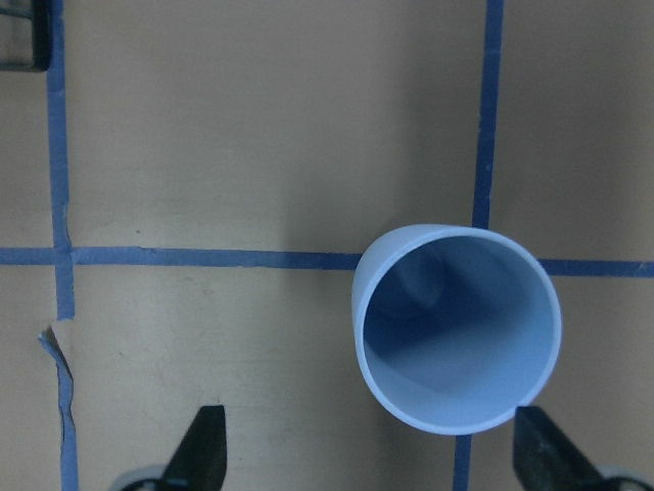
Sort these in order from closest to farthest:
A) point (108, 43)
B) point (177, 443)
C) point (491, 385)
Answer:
1. point (491, 385)
2. point (108, 43)
3. point (177, 443)

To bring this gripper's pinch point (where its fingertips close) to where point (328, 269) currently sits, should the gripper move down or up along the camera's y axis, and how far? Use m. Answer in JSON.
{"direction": "up", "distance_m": 0.044}

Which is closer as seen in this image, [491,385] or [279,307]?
[491,385]

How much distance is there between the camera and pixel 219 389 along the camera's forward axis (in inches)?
11.22

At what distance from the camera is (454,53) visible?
267mm

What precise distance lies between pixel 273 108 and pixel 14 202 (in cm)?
15.4

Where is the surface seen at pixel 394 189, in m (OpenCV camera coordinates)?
(0.038, -0.033, 0.275)

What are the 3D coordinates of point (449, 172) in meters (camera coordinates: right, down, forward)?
(0.069, -0.044, 0.275)

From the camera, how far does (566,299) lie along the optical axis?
11.34 inches

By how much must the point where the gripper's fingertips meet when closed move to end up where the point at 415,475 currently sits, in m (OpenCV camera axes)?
(0.042, 0.086, 0.138)

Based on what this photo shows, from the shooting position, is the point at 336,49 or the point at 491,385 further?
the point at 336,49

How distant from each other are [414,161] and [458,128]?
0.102 ft

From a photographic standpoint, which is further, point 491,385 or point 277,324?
point 277,324

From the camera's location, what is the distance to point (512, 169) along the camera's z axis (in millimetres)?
276

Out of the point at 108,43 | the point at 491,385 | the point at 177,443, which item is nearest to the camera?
the point at 491,385

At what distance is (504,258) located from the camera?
203 mm

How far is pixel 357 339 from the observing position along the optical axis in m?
0.177

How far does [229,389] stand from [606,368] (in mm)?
233

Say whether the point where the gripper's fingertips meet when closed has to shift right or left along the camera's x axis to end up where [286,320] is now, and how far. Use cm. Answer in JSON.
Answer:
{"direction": "left", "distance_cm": 3.8}

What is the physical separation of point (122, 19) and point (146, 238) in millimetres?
120

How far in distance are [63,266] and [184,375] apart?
94 mm

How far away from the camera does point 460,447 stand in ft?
0.975

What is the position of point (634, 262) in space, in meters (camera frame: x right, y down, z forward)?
(0.185, 0.009, 0.287)

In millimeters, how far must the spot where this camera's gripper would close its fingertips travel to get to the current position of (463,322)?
112

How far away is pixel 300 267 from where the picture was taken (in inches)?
10.94

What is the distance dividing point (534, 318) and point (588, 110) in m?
0.147

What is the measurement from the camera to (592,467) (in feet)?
0.367
